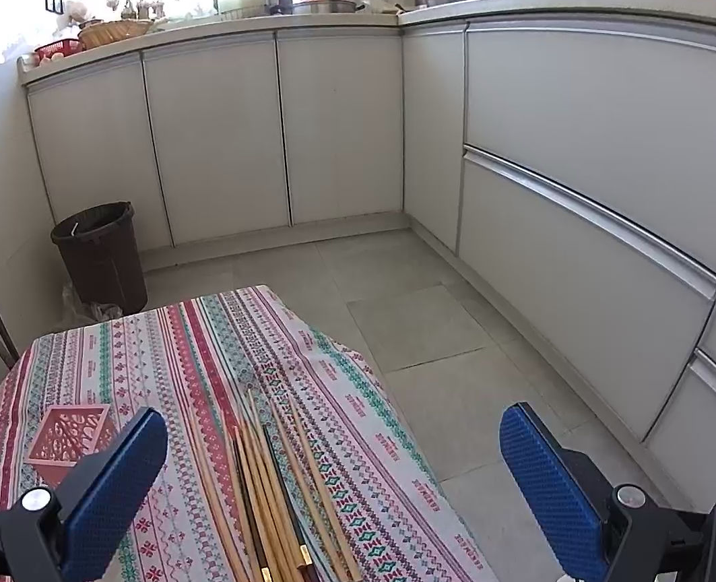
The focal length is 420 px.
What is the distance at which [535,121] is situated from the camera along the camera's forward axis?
28.44 inches

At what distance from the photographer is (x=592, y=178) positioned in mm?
620

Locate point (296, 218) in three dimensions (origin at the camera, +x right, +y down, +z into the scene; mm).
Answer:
(-208, -245, 1382)

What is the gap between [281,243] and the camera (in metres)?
1.413

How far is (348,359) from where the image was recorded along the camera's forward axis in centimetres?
54.3

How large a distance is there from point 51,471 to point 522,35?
985 millimetres

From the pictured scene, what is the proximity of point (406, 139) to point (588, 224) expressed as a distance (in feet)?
2.674

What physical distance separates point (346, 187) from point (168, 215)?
601mm

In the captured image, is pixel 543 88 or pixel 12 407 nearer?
pixel 12 407

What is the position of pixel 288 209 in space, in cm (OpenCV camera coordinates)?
(-23.0, -27.4, 135.5)

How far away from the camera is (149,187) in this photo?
116.4 centimetres

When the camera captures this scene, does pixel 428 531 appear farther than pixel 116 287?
No

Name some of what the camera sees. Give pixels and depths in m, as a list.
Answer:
- tablecloth (396,532): 0.327 m
- chopsticks (275,498): 0.355 m

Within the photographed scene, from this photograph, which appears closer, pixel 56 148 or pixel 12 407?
pixel 12 407

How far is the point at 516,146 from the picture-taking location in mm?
807

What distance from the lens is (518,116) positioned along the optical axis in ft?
2.522

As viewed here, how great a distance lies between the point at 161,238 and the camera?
1263 mm

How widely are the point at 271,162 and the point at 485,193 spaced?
2.213ft
